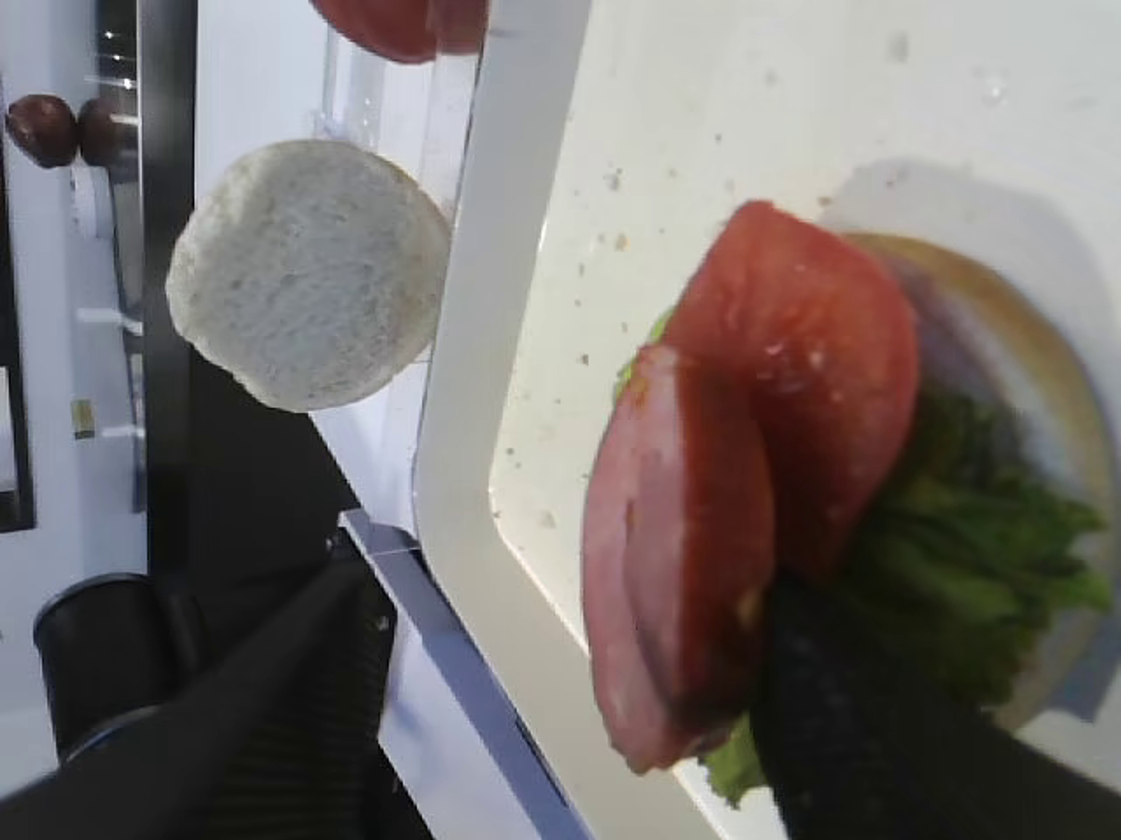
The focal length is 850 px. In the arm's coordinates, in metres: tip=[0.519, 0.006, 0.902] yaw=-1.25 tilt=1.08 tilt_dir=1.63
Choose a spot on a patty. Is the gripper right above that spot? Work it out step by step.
Patty: at (675, 545)
Going straight down, the gripper lands at: (614, 618)
Gap right in the picture: about 0.014 m
Gap up in the picture: about 0.016 m
Picture right, in the arm's axes = (cos(yaw), sin(yaw)) = (cos(-1.25), sin(-1.25)) = (0.315, -0.949)
Picture up, in the arm's axes = (-sin(yaw), cos(yaw)) = (0.949, 0.315)
Move = gap right * picture right + gap up * picture up = 0.014 * (0.315, -0.949) + 0.016 * (0.949, 0.315) = (0.020, -0.008) m
Goal = tip + move = (0.519, 0.006) + (0.020, -0.008) = (0.539, -0.002) m
Distance to move = sqrt(0.020^2 + (-0.008)^2) = 0.022 m
Lined up (within 0.02 m)? 0.022 >= 0.02, so no
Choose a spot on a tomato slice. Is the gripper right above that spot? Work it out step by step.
Tomato slice: at (824, 350)
Going straight down, the gripper lands at: (614, 618)
Gap right in the picture: about 0.007 m
Gap up in the picture: about 0.039 m
Picture right, in the arm's axes = (cos(yaw), sin(yaw)) = (cos(-1.25), sin(-1.25)) = (0.315, -0.949)
Picture up, in the arm's axes = (-sin(yaw), cos(yaw)) = (0.949, 0.315)
Move = gap right * picture right + gap up * picture up = 0.007 * (0.315, -0.949) + 0.039 * (0.949, 0.315) = (0.039, 0.006) m
Goal = tip + move = (0.519, 0.006) + (0.039, 0.006) = (0.558, 0.012) m
Distance to move = sqrt(0.039^2 + 0.006^2) = 0.039 m
Lined up (within 0.02 m)? 0.039 >= 0.02, so no
